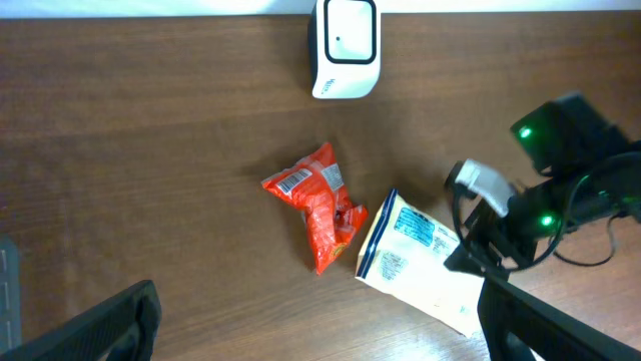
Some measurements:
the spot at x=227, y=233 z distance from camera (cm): 42.2
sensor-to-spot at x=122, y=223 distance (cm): 39.1
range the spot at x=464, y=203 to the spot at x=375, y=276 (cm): 20.2
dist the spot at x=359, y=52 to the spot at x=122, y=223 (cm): 36.9
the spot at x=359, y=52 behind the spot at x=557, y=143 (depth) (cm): 11.0
